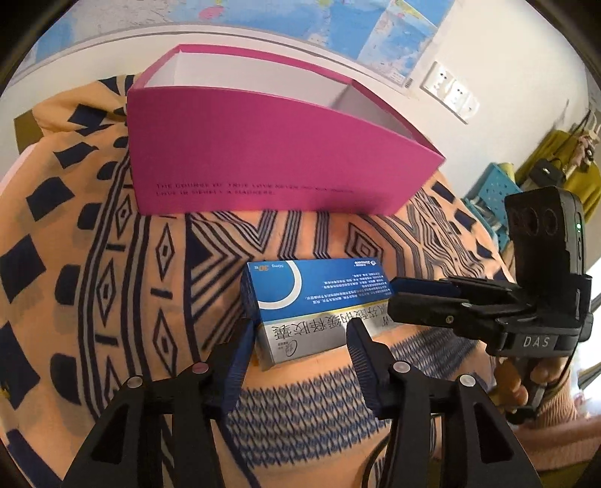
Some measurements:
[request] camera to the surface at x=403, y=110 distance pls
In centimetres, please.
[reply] 41 centimetres
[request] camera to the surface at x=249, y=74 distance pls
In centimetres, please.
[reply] 25 centimetres
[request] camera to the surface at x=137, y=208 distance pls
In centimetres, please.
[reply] 15 centimetres
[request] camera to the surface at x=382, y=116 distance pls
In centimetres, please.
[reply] 26 centimetres
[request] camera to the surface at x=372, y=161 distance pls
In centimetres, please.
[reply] 18 centimetres
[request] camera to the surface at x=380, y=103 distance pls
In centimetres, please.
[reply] 26 centimetres
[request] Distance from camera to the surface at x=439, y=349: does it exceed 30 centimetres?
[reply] No
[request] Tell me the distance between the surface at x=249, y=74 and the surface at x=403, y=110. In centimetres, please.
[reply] 36 centimetres
